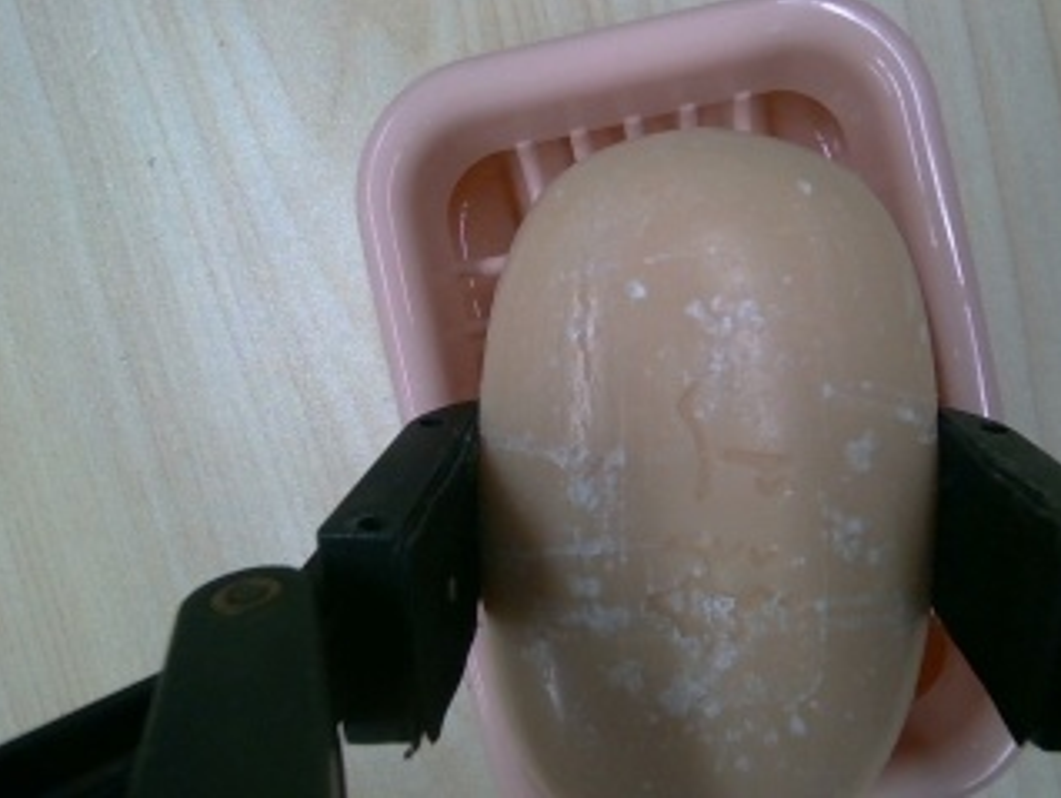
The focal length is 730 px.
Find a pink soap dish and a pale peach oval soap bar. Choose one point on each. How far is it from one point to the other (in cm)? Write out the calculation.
Pink soap dish: pixel (789, 68), depth ~ 10.4 cm
Pale peach oval soap bar: pixel (712, 368), depth ~ 6.9 cm
Offset in the image plane ~ 4.7 cm
Depth offset = 10.4 - 6.9 = 3.5 cm
Total distance = sqrt(offset in the image plane**2 + depth offset**2) = sqrt(4.7**2 + 3.5**2) = 5.9 cm
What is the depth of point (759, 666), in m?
0.070
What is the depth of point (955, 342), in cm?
10.4
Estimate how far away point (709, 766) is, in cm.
7.1
